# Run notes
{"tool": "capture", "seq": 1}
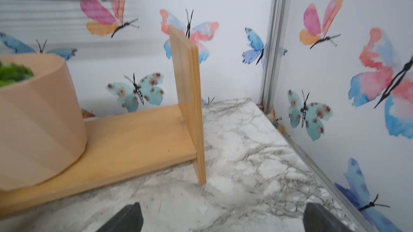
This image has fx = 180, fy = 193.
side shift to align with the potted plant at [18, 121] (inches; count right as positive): -7.8
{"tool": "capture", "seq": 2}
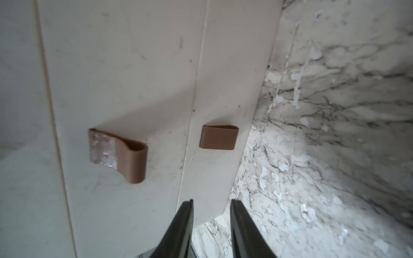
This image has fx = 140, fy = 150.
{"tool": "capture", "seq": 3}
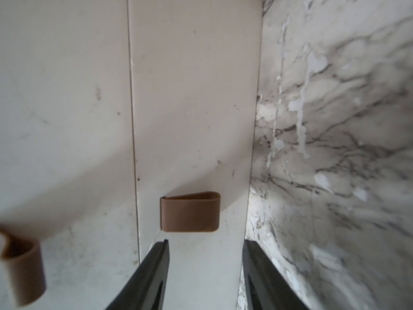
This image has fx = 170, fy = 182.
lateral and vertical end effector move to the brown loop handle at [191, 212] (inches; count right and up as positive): [-0.3, +0.5]
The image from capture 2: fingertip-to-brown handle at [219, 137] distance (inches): 2.2
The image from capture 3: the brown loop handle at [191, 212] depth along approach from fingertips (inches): 0.6
